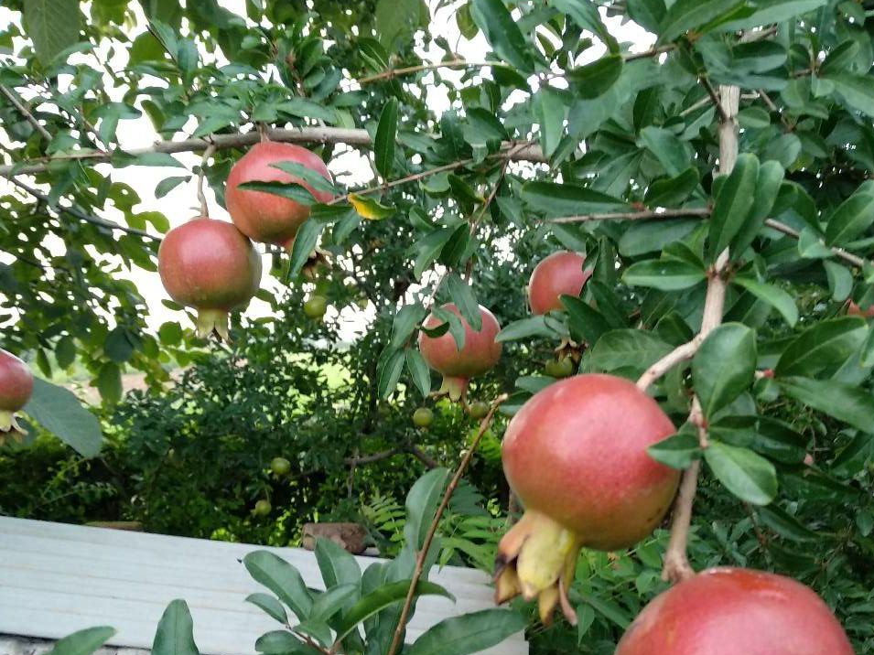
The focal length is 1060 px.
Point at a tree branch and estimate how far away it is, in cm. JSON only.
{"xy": [433, 531], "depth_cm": 47.8}
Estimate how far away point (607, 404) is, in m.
0.316
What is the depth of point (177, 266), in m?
0.648
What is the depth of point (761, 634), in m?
0.296
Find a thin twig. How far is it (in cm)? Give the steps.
Pixel: (706, 327)
Edges: (675, 580), (734, 86)
Size in pixels = √((734 − 675)² + (580 − 86)²) = 498 px
Actual size ≈ 15.3 cm
Distance from the camera = focal length × actual size ÷ size in pixels = 1060 × 15.3 ÷ 498 = 32.6 cm
